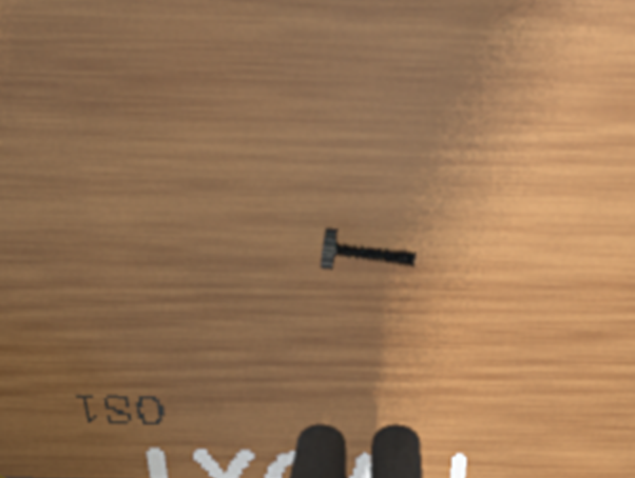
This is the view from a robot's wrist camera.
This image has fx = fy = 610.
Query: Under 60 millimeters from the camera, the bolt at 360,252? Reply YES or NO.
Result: NO
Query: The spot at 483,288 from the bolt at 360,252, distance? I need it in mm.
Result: around 25 millimeters
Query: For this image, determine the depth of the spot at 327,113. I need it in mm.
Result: around 100 millimeters
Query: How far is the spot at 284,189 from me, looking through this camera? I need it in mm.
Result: around 106 millimeters
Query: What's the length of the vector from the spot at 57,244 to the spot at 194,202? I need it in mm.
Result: around 27 millimeters
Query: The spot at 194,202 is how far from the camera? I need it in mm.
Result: around 109 millimeters
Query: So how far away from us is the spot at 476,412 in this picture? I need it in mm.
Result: around 120 millimeters
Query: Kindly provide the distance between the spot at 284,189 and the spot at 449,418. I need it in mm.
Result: around 57 millimeters
